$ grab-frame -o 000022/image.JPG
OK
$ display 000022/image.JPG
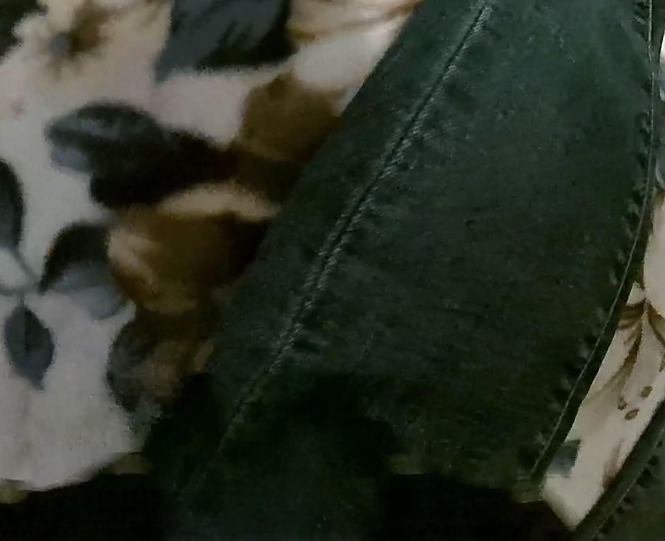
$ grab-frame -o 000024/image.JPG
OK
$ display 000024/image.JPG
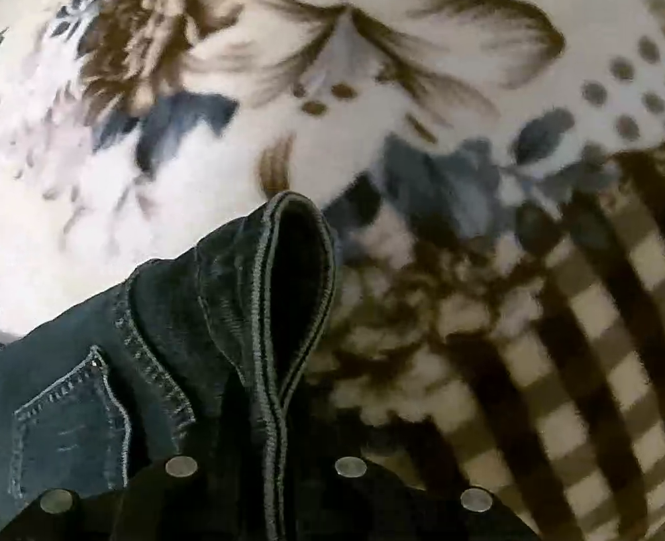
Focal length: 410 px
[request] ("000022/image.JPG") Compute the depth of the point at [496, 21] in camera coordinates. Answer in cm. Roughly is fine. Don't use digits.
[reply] Nine centimetres
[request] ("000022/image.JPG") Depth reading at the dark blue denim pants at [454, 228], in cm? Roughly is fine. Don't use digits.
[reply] Nine centimetres
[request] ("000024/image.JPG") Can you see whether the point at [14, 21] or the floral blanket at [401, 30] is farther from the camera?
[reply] The point at [14, 21]
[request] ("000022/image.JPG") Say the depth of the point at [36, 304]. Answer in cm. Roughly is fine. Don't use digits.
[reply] Seven centimetres
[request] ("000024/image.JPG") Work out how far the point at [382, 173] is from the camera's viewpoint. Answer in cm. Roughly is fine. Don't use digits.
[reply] Fifteen centimetres
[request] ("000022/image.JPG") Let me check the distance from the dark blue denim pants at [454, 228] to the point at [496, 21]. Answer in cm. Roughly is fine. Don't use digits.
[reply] Six centimetres
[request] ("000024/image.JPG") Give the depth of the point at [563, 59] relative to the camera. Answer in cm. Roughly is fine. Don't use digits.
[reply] Twelve centimetres
